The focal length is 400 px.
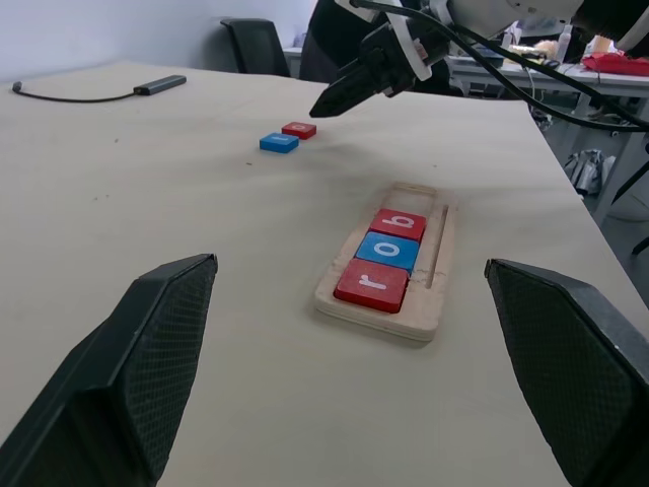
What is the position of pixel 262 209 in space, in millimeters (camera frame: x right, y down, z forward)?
(-47, -27, 303)

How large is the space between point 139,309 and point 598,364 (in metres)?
0.076

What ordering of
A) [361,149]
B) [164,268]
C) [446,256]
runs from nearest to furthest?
[164,268] → [446,256] → [361,149]

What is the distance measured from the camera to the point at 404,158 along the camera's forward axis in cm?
40.6

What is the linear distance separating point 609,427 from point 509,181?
351mm

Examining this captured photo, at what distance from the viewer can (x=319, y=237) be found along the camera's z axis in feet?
0.897

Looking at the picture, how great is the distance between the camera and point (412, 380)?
6.88 inches

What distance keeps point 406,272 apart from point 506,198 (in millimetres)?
175

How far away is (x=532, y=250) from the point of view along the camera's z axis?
27.4 cm

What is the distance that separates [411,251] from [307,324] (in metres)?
0.079

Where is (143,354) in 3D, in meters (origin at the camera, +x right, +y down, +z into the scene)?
(-0.029, 0.017, 0.063)

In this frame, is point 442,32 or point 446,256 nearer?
point 446,256

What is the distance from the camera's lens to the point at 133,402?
60 mm

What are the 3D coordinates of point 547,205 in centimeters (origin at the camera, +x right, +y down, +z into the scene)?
(18.7, -3.4, 33.5)

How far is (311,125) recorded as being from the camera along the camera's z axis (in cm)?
46.4

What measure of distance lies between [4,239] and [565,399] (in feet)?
1.025

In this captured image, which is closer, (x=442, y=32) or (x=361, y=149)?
(x=442, y=32)

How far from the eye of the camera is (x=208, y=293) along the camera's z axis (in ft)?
0.323

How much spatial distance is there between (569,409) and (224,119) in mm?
514

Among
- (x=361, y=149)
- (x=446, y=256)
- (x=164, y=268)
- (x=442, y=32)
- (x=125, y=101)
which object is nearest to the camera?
(x=164, y=268)

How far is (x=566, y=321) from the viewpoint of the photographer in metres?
0.071

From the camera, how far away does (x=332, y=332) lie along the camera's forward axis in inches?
7.83
